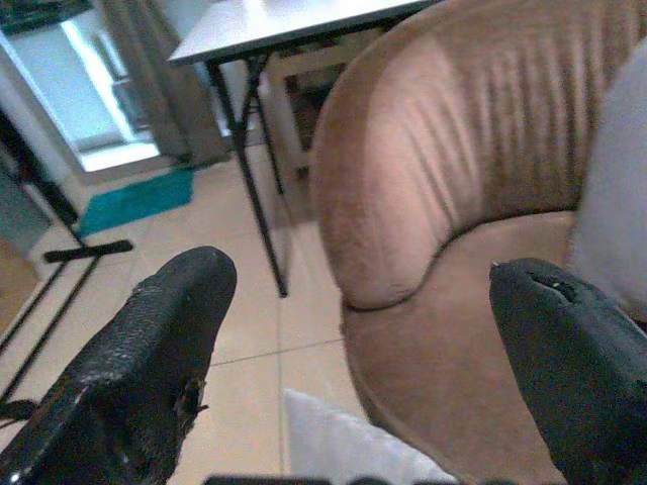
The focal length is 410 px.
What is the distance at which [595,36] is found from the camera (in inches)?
24.43

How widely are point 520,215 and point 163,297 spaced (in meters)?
0.77

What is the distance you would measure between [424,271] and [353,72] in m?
0.33

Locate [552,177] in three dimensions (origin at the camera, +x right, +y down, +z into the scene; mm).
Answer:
(375, -108, 683)

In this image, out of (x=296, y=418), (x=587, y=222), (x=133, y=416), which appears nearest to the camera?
(x=133, y=416)

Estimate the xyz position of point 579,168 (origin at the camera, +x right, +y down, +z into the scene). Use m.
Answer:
(0.413, -0.121, 0.669)

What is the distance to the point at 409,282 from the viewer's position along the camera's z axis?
0.62 meters

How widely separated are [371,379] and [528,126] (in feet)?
1.53

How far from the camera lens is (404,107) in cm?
60.1

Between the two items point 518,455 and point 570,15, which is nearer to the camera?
point 518,455

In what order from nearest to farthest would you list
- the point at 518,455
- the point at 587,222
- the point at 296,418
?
the point at 518,455, the point at 587,222, the point at 296,418

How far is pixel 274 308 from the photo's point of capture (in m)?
1.19

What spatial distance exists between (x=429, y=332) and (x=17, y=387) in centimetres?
118.2

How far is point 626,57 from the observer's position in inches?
24.18

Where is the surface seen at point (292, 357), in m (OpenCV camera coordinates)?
(-0.087, 0.293, 1.052)

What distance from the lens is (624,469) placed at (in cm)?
6.0

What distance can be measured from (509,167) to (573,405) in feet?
2.25

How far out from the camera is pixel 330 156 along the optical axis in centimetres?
56.5

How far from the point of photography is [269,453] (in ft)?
2.92

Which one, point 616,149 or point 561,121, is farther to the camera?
point 561,121

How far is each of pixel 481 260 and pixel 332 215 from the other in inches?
10.93

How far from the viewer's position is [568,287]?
7.7 cm

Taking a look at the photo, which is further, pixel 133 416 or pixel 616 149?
pixel 616 149
